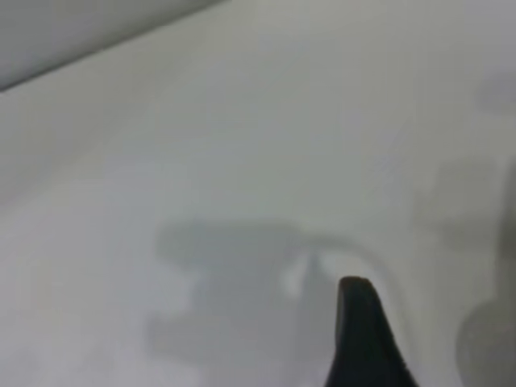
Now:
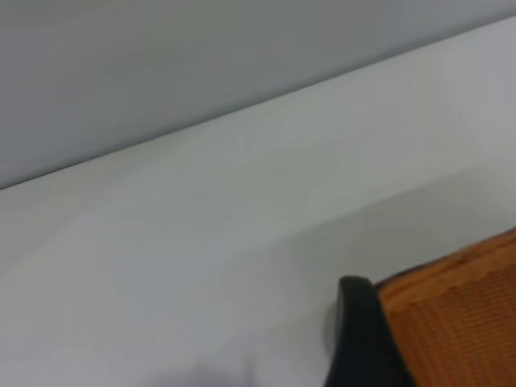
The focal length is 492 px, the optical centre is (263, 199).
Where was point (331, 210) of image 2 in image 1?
out of view
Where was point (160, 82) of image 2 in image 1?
out of view
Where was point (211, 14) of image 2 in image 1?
out of view
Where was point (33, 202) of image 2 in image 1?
out of view
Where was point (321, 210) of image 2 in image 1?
out of view
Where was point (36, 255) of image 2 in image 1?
out of view
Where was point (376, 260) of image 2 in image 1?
out of view
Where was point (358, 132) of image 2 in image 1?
out of view
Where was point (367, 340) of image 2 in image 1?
on the gripper
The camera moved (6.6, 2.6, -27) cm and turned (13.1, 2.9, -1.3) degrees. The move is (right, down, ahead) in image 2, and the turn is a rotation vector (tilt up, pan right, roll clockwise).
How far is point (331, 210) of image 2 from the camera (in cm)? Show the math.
In image 1: out of view, so can't triangulate
Depth ≈ 54.3 cm
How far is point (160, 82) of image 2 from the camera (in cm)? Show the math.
In image 1: out of view, so can't triangulate
Depth ≈ 54.6 cm
